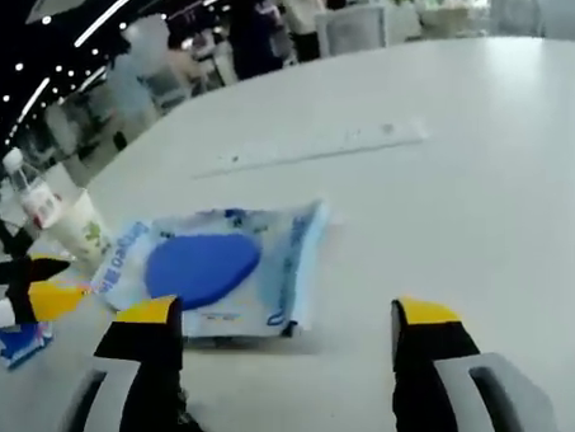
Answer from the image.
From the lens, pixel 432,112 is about 28 centimeters away.
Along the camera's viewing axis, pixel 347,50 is 121 centimeters out.
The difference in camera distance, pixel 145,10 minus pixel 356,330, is 328 centimeters.
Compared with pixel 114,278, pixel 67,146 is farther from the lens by 320 centimeters.
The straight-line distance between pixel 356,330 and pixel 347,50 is 145 centimeters.
